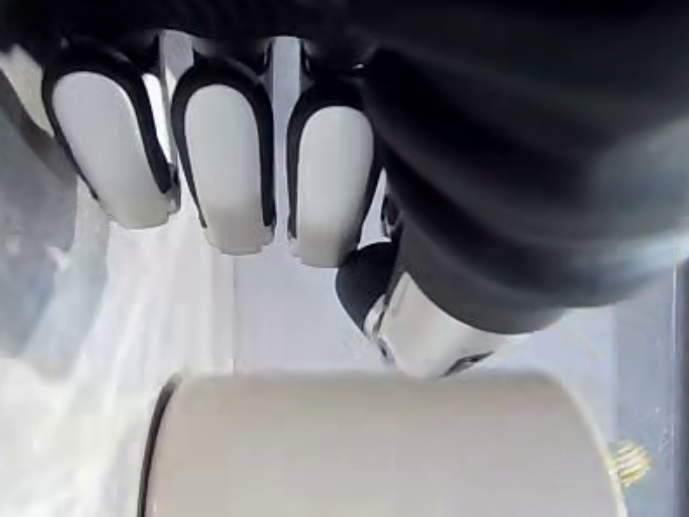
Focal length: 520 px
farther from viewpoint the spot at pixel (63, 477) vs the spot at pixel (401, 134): The spot at pixel (63, 477)
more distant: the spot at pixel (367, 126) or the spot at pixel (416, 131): The spot at pixel (367, 126)
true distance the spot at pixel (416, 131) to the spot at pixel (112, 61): 2 inches
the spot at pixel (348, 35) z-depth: 3 inches
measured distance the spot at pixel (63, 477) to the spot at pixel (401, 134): 3 inches
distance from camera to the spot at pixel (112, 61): 3 inches
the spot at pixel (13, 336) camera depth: 3 inches
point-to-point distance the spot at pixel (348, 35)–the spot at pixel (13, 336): 3 inches
